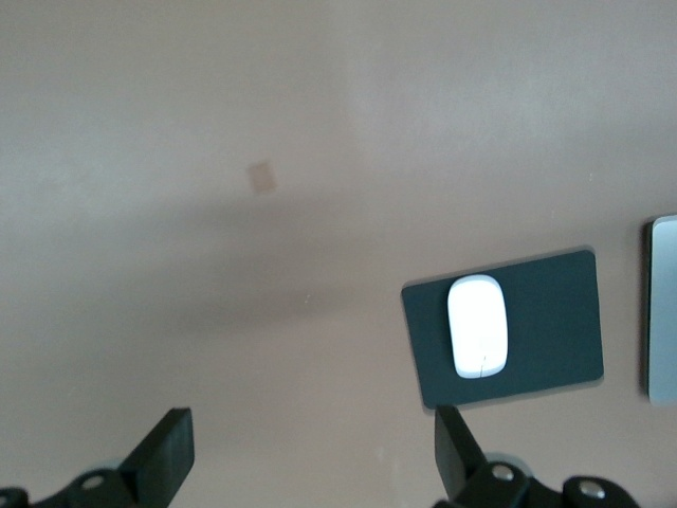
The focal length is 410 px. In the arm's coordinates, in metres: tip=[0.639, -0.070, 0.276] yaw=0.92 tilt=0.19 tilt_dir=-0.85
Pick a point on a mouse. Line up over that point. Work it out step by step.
Mouse: at (476, 302)
Spot straight below the gripper: (341, 246)
Error right in the image ≈ 0.143 m
Error up in the image ≈ -0.059 m
Image right, in the arm's axes = (cos(yaw), sin(yaw)) = (cos(0.92), sin(0.92)) = (0.606, 0.796)
Image up, in the arm's axes = (-sin(yaw), cos(yaw)) = (-0.796, 0.606)
Move = error right * image right + error up * image up = 0.143 * (0.606, 0.796) + (-0.059) * (-0.796, 0.606) = (0.134, 0.078) m
New position = tip + move = (0.639, -0.070) + (0.134, 0.078) = (0.773, 0.008) m
Distance to move = sqrt(0.134^2 + 0.078^2) = 0.155 m
Lined up to begin with (within 0.02 m)? 0.155 >= 0.02, so no
